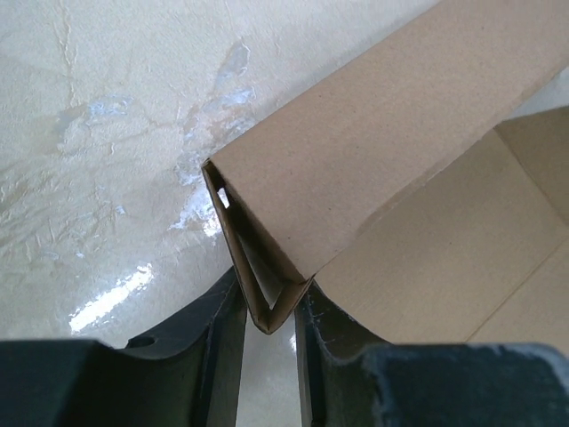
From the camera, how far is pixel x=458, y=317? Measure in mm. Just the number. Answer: 196
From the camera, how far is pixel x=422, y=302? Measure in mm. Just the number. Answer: 195
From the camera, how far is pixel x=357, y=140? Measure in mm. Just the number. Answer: 100
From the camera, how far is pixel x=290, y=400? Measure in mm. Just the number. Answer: 187
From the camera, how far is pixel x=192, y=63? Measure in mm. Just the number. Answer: 201
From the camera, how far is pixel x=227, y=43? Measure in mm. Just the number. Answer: 206
